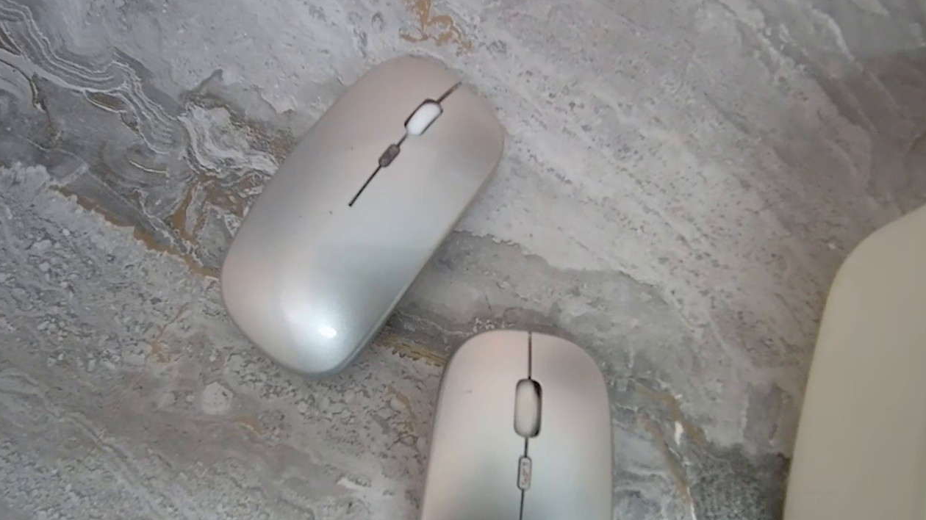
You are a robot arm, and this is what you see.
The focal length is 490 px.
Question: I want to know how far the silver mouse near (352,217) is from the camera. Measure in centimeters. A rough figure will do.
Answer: 15 cm.

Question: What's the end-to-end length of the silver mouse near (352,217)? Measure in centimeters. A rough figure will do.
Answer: 11 cm.

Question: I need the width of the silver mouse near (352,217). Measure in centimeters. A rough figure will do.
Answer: 5 cm.

